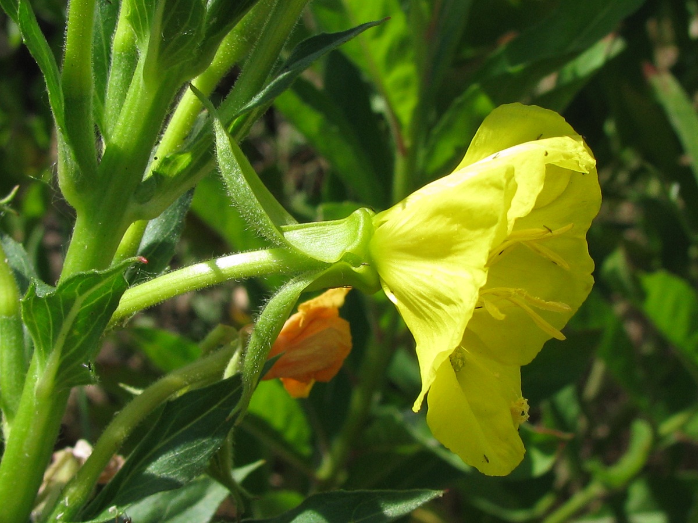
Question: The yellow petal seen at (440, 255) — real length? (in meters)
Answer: 0.029 meters.

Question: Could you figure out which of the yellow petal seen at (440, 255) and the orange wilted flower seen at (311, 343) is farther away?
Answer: The orange wilted flower.

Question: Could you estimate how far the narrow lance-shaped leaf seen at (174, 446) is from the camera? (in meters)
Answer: 0.146 meters.

